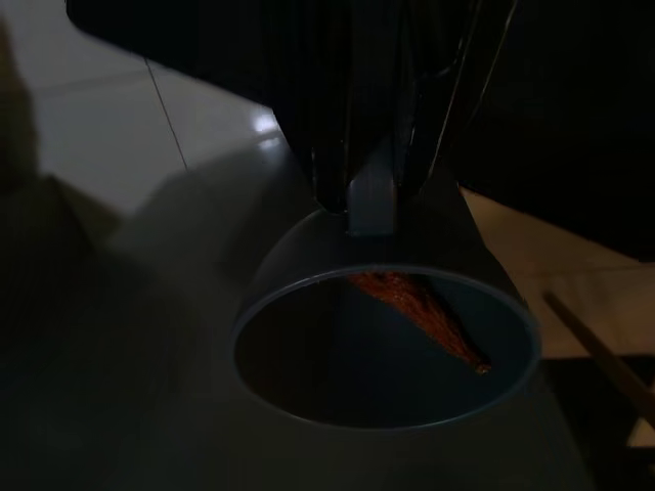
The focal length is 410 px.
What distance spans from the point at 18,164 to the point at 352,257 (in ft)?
3.357

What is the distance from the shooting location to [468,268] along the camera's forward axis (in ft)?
0.280

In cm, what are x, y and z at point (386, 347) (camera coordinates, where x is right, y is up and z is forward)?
(2.6, -3.9, 16.7)

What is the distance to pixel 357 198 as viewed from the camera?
8.7 centimetres

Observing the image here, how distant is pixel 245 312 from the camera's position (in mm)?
98

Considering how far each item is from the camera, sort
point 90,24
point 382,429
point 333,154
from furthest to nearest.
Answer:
point 90,24, point 382,429, point 333,154

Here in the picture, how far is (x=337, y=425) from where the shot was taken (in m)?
0.149

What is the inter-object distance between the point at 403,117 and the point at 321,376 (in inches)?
4.48

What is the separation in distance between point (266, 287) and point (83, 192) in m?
0.947

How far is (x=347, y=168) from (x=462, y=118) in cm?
2.4

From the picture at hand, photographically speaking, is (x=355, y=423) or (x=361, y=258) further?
(x=355, y=423)

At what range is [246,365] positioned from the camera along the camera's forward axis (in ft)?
0.404

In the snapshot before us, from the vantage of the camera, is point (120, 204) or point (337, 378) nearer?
point (337, 378)

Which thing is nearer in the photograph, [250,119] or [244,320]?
[244,320]

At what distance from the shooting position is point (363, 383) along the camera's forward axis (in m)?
0.161

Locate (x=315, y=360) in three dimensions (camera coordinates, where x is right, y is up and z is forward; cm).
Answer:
(-0.3, -4.3, 15.9)

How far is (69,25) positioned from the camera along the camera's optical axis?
67.5 centimetres

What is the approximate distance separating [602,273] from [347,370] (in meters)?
0.969

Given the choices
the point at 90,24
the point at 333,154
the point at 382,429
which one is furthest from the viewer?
the point at 90,24

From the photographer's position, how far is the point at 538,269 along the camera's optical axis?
910 mm

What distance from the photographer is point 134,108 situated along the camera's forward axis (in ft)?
2.492

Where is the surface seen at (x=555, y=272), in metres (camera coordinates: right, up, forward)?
(0.527, -0.047, 0.912)

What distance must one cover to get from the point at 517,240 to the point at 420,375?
0.819 metres
